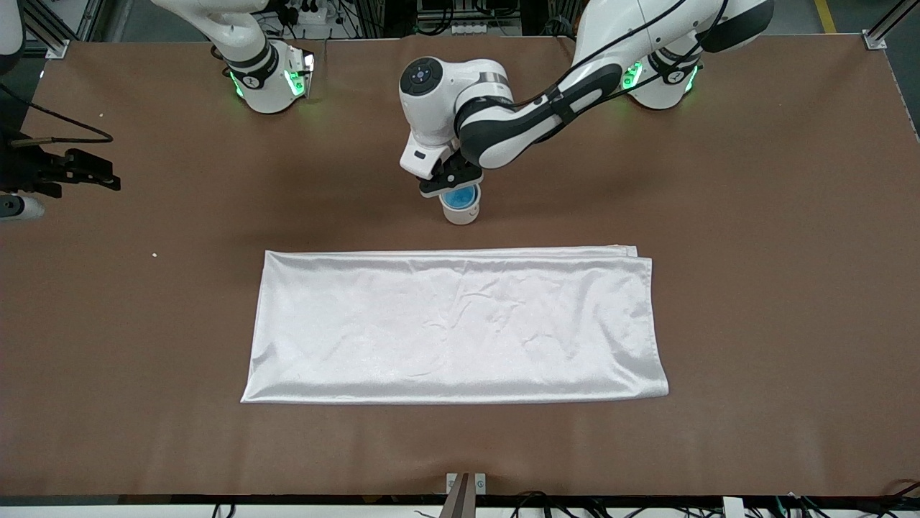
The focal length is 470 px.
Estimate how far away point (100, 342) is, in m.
1.075
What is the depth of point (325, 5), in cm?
227.3
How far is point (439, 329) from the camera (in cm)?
105.8
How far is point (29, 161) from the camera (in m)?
0.594
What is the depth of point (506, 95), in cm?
72.5
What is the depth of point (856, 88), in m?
1.277
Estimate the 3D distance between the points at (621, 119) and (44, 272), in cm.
147.9
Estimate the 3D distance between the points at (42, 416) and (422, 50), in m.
1.251
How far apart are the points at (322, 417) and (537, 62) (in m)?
1.059
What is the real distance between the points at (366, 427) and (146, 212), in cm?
77.2
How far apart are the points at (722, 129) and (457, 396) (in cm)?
95.9
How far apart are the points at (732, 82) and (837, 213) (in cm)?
42.9
